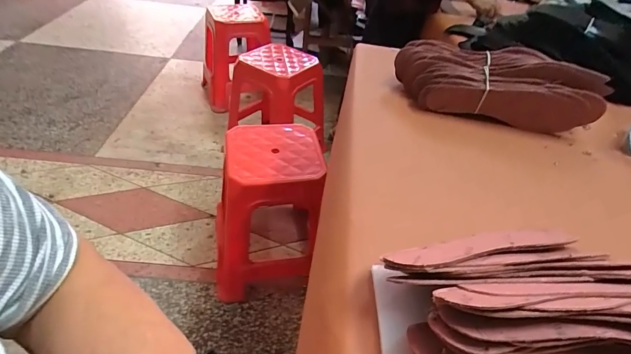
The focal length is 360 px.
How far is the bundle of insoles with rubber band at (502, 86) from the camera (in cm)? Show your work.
Edge pixels: (394, 63), (607, 106)
True size ≈ 37.2 cm
Size in pixels = √((607 − 394)² + (106 − 63)²) = 217 px
Distance from the camera = focal length × true size / size in pixels = 360 × 37.2 / 217 = 61.7 cm
